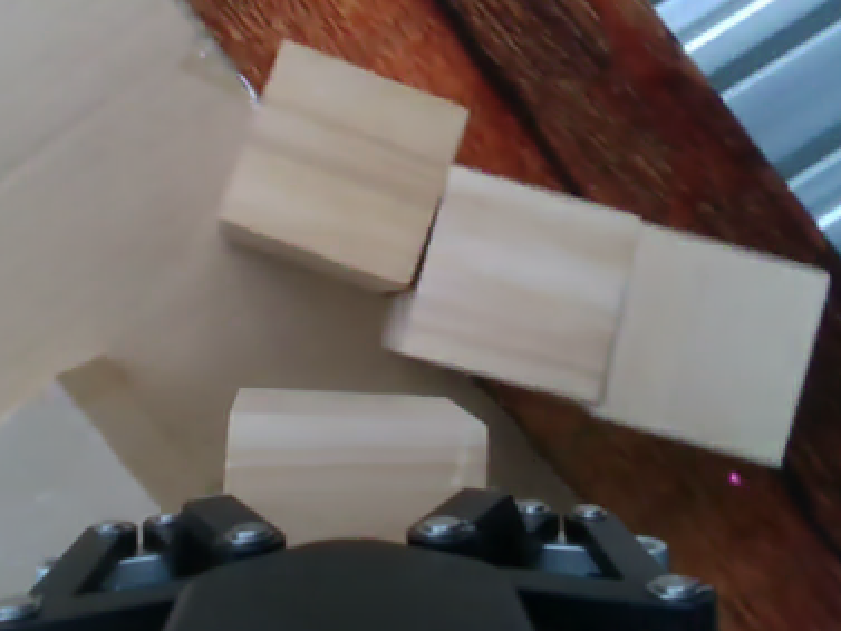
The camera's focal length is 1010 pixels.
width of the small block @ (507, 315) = 5.9 cm
